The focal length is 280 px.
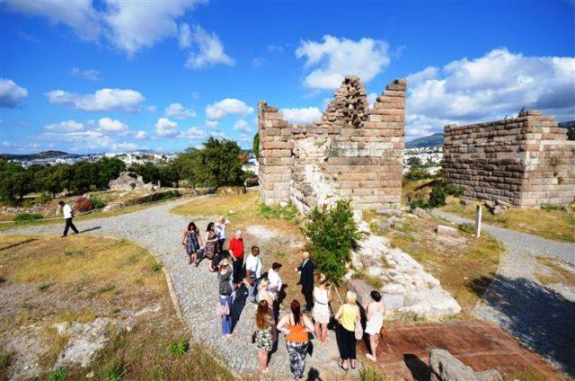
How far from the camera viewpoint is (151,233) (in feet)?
46.4

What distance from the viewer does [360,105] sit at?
16219 millimetres

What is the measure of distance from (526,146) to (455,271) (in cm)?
1222

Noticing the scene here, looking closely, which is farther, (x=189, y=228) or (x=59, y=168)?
(x=59, y=168)

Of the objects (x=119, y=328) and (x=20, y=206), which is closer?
(x=119, y=328)

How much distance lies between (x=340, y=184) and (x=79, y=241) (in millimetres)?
13295

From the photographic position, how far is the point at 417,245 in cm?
1142

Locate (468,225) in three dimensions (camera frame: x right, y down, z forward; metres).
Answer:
(9.72, 1.86, 15.10)

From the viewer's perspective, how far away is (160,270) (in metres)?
9.90

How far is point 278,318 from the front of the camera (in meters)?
7.21

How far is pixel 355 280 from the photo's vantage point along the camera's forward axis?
786cm

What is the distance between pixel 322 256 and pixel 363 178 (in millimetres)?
8361

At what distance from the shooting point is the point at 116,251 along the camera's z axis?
1196cm

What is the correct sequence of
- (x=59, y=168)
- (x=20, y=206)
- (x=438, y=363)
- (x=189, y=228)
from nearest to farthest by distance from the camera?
1. (x=438, y=363)
2. (x=189, y=228)
3. (x=20, y=206)
4. (x=59, y=168)

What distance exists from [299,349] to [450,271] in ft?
22.8

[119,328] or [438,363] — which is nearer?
[438,363]

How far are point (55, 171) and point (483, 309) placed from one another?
83.1 metres

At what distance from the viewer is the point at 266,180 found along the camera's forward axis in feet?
54.0

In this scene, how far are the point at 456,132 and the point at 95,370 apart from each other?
81.2 ft

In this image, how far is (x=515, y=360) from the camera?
5.90 metres

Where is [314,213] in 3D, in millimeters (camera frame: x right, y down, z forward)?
(866, 748, 9188)

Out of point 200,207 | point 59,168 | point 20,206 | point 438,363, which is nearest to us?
point 438,363

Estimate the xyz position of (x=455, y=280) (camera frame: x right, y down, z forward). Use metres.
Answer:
(5.43, 2.93, 9.12)
